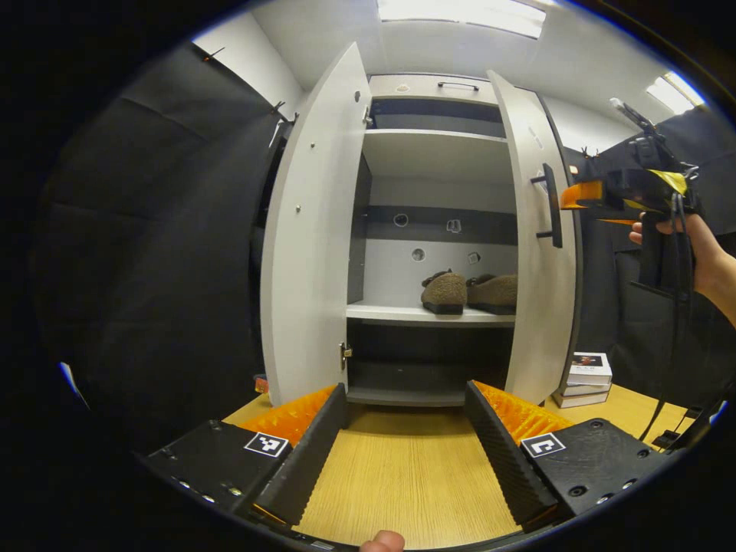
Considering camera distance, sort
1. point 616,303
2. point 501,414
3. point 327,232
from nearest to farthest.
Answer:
point 501,414
point 327,232
point 616,303

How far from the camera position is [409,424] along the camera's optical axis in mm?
529

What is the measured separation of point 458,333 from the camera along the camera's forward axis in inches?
27.66

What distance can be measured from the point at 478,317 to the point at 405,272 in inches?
12.95

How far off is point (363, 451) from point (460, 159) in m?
0.837

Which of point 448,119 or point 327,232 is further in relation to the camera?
point 448,119

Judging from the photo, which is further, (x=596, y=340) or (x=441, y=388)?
(x=596, y=340)

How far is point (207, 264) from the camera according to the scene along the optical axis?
2.548 ft

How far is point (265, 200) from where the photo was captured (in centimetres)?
27.3

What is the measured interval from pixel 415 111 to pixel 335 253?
0.587 meters

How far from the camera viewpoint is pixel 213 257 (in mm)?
803

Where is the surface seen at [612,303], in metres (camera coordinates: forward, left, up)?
(0.833, -1.325, -0.178)

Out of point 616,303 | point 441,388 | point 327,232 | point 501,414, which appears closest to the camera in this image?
point 501,414

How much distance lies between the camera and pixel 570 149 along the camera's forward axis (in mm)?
958

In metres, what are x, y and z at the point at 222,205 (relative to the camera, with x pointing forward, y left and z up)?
(0.818, 0.593, 0.308)

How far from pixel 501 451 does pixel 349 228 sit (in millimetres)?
516

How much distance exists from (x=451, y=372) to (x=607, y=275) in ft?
3.624

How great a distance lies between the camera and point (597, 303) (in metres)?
0.867

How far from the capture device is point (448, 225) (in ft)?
2.250

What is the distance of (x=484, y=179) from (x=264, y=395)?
3.350ft

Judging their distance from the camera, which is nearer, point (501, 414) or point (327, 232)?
point (501, 414)

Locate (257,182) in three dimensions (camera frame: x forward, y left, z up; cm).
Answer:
(98.8, 53.6, 48.5)

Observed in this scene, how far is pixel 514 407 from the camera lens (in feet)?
0.314
